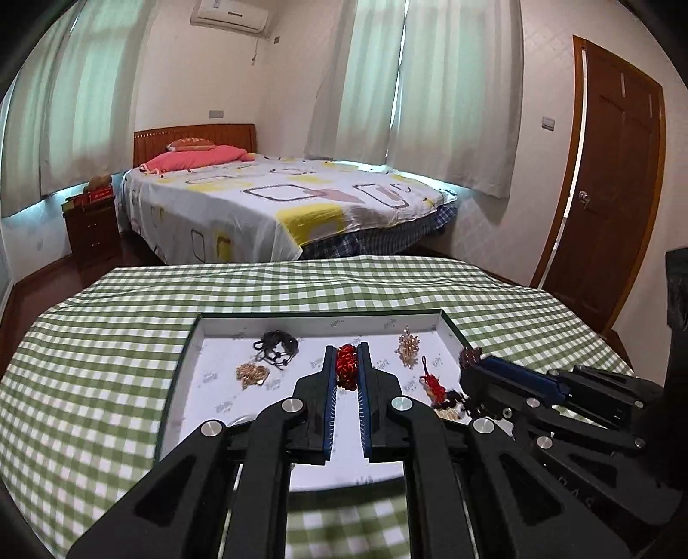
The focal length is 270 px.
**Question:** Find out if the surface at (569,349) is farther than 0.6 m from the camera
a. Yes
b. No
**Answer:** b.

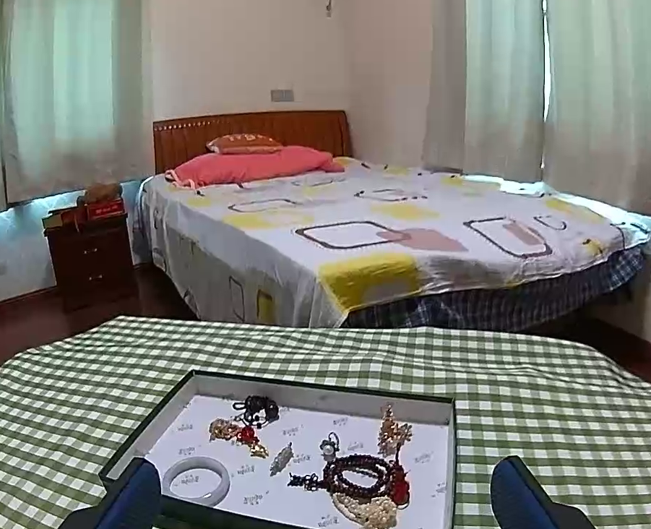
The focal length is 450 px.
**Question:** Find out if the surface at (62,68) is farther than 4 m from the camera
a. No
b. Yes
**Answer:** a.

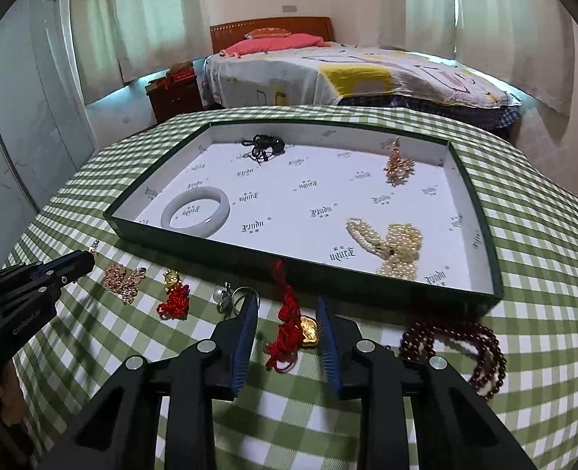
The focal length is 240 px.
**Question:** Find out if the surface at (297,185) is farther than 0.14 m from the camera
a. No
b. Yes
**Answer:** b.

